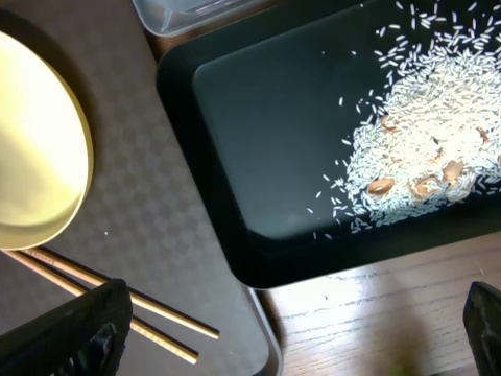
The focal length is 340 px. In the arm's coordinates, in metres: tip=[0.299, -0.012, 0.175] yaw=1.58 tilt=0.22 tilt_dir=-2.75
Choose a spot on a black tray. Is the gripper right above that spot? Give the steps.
Black tray: at (251, 78)
Going straight down, the gripper lands at: (314, 179)
Gap right in the image ≈ -0.049 m
Gap up in the image ≈ 0.078 m
Image right, in the arm's axes = (cos(yaw), sin(yaw)) = (cos(1.58), sin(1.58)) = (-0.009, 1.000)
Image up, in the arm's axes = (-sin(yaw), cos(yaw)) = (-1.000, -0.009)
Move = gap right * image right + gap up * image up = -0.049 * (-0.009, 1.000) + 0.078 * (-1.000, -0.009) = (-0.078, -0.050) m
Goal = tip + move = (0.299, -0.012) + (-0.078, -0.050) = (0.221, -0.062) m
Distance to move = sqrt((-0.078)^2 + (-0.050)^2) = 0.093 m
Lined up (within 0.02 m)? 0.093 >= 0.02, so no
